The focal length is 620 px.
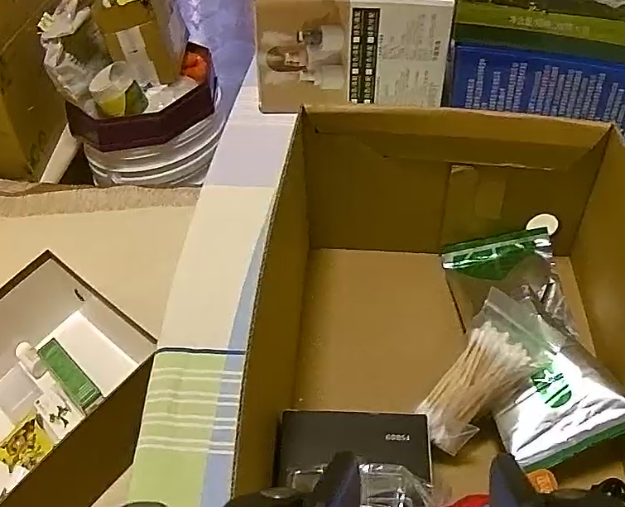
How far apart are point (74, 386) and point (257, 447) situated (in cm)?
50.9

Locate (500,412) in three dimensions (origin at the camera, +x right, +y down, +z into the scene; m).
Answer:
(0.107, 0.092, 0.337)

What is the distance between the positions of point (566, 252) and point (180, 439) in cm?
31.7

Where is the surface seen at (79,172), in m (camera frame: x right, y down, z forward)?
(-0.484, -0.172, 1.206)

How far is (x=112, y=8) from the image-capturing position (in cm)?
101.4

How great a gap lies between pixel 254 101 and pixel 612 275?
0.407m

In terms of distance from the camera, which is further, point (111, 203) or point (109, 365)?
point (111, 203)

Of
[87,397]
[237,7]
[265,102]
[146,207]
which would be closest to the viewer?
[265,102]

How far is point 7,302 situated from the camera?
2.342 feet

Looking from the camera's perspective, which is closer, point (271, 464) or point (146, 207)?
point (271, 464)

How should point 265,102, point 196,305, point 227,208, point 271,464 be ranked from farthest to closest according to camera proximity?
point 265,102
point 227,208
point 196,305
point 271,464

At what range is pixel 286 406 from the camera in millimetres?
354

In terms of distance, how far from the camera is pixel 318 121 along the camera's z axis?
1.312ft

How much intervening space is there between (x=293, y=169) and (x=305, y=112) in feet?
0.152

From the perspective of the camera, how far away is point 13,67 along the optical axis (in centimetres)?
100.2

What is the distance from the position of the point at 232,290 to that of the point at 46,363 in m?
0.398

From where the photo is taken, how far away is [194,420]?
0.382 meters

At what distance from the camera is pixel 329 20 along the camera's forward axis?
543mm

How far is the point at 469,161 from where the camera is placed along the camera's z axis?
40.7 centimetres

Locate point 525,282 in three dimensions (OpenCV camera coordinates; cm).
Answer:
(14.0, 1.8, 39.2)

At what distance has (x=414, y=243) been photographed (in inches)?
18.35

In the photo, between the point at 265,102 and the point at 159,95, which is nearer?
the point at 265,102

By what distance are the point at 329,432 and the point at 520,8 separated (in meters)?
0.406
